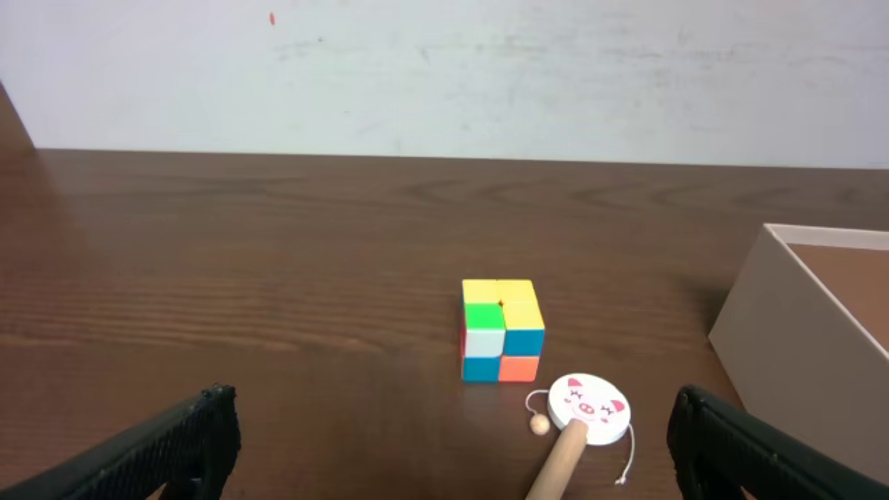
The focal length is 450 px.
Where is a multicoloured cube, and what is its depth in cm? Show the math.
Location: (502, 342)
Edges: (502, 279), (502, 381)
Size in the image = 381 - 279 = 102 px
True size ~ 6.8 cm
Depth = focal length * true size / size in the image = 450 * 6.8 / 102 = 30.0 cm
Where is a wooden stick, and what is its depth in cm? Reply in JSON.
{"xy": [572, 445], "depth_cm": 25.6}
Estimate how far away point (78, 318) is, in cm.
34.6
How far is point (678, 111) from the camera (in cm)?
58.0
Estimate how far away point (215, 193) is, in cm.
51.8
